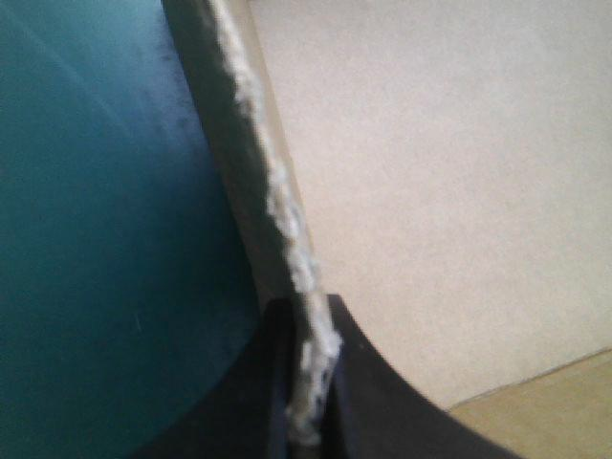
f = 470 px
Input: I'd like to know which is nearer the camera: pixel (260, 355) or pixel (381, 120).
Output: pixel (260, 355)
Input: I'd like to know which is nearer the camera: pixel (513, 244) or pixel (127, 164).
Output: pixel (127, 164)
Input: Check whether the distance from the camera to pixel (575, 251) is below 10 cm. (yes/no)
Output: no
Input: Please tell me the depth of pixel (601, 20) as seen from the camera. Give it in cm.
Output: 18.2 cm
Input: How far from the camera would you say pixel (337, 242) is? Give it in cm.
Output: 17.2 cm
